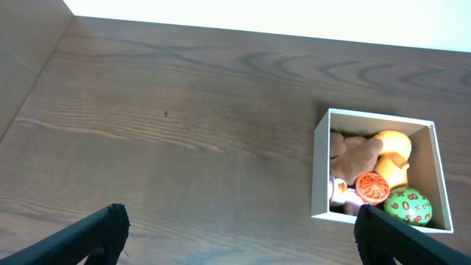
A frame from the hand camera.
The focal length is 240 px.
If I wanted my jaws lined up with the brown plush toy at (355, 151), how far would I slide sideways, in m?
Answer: 0.211 meters right
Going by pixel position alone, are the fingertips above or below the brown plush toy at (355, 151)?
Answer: below
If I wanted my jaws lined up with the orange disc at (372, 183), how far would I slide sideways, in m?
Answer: 0.230 meters right
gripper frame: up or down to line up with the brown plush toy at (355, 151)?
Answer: down
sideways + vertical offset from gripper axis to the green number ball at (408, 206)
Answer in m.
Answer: 0.269 meters right and 0.196 meters down
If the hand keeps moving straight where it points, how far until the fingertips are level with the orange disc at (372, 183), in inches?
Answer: 10.0 inches
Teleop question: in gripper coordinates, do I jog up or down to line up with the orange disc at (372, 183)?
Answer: down
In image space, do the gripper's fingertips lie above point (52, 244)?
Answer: yes
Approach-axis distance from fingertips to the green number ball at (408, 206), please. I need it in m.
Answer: 0.213 meters
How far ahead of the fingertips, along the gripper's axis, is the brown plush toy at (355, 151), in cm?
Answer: 29.5 centimeters
